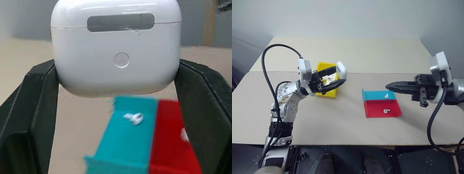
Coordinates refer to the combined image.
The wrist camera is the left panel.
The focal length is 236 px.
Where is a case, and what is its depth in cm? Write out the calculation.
Location: (117, 38)
Endpoints: (52, 44), (180, 38)
Apparent size = sqrt((180 - 52)**2 + (44 - 38)**2) = 128 px
True size ~ 4.9 cm
Depth = focal length * true size / apparent size = 236 * 4.9 / 128 = 9.0 cm
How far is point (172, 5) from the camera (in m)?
0.086
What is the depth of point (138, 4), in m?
0.085
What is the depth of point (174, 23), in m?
0.087
